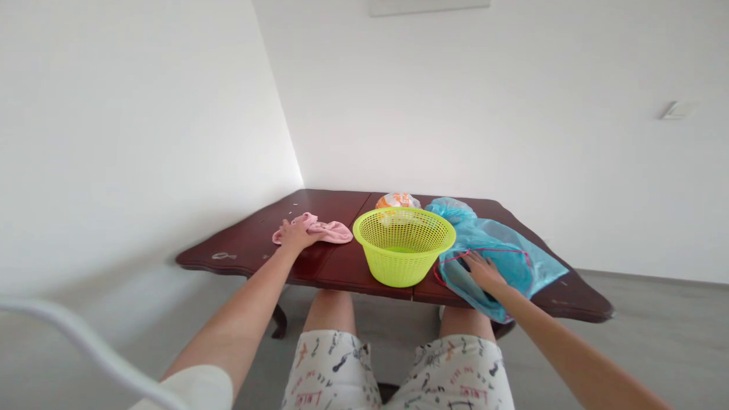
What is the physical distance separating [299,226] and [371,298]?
995 millimetres

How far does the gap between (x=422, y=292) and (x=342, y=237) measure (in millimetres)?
370

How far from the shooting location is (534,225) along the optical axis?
3.828 feet

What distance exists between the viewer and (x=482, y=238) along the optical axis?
1.819 feet

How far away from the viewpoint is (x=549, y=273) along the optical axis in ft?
1.652

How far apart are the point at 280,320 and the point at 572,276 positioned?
4.337 feet

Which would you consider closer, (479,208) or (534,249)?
(534,249)

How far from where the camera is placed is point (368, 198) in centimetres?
122.3

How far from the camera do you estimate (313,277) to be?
616 millimetres

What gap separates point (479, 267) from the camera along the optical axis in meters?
0.523

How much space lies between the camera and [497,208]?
1.000 meters

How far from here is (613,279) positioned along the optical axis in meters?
1.094

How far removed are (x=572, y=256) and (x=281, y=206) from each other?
1986mm

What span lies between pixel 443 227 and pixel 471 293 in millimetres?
249

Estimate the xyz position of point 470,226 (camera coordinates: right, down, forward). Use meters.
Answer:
(0.403, 0.107, 0.648)

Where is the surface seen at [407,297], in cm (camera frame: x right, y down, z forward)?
(12.5, 35.2, 51.4)

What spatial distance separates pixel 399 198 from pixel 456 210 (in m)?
0.256

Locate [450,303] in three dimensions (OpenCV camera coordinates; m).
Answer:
(0.245, 0.369, 0.494)

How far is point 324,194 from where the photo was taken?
51.34 inches
